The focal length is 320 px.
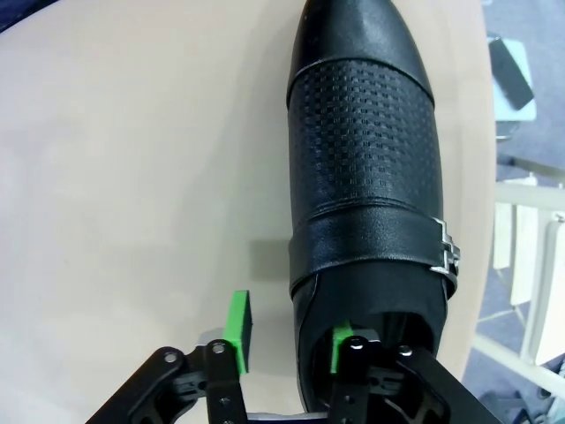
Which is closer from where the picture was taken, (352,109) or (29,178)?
(352,109)

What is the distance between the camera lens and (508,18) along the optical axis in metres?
0.821

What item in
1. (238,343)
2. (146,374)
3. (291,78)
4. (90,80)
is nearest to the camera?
(146,374)

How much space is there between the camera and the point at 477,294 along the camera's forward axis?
8.16 inches

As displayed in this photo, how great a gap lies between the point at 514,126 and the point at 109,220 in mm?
778

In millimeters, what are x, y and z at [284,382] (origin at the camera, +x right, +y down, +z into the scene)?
(2, 129, 231)

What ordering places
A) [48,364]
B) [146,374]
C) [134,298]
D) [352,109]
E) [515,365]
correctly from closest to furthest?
1. [146,374]
2. [352,109]
3. [134,298]
4. [48,364]
5. [515,365]

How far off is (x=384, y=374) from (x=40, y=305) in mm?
295

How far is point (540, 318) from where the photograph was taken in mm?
454

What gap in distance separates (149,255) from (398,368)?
0.588ft

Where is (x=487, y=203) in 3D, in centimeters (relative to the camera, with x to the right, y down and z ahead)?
(14.3, -1.1, 19.2)

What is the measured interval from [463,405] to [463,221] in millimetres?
154

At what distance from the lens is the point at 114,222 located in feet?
0.682

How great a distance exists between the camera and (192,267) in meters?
0.212

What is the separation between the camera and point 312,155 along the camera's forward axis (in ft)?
0.460

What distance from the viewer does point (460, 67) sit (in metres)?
0.173

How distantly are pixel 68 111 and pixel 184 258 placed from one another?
5.54 inches

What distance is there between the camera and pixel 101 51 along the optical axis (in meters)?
0.180

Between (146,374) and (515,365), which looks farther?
(515,365)

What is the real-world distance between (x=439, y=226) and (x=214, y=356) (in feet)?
0.341

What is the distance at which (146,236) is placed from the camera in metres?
0.209

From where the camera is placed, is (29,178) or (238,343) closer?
(238,343)

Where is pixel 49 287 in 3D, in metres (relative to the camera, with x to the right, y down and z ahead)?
(-0.204, 0.060, 0.226)
